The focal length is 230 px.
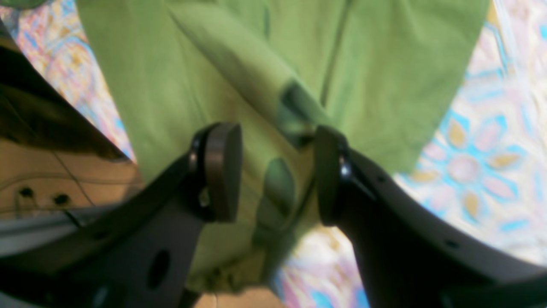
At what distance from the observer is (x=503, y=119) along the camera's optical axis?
0.469 feet

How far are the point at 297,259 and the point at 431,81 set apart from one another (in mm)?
153

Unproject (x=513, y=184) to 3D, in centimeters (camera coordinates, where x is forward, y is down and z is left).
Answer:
(14.0, 1.8, -14.6)

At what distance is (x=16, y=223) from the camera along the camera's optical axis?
21.1 centimetres

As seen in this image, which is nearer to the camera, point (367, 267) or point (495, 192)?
point (367, 267)

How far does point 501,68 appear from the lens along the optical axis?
0.472 ft

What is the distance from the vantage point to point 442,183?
152 mm

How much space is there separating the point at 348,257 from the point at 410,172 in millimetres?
74

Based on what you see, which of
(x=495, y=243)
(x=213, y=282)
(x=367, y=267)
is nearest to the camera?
(x=367, y=267)

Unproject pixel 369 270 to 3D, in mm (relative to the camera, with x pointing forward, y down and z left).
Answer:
(77, 38, -31)

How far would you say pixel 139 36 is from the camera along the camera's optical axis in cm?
22.5

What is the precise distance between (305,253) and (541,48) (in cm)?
20.0

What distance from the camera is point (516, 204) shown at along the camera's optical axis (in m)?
0.139

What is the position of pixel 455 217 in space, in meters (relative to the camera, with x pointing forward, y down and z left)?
(0.149, 0.040, -0.116)

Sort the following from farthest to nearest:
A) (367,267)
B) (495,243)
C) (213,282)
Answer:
(213,282)
(495,243)
(367,267)

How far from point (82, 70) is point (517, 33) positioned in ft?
1.259

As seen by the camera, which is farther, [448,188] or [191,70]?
[191,70]

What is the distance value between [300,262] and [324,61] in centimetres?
14.9

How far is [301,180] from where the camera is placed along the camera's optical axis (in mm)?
173

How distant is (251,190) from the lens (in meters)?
0.182

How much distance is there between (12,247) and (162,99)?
16.9cm

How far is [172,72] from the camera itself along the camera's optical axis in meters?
0.209

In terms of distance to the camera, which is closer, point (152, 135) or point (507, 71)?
point (507, 71)
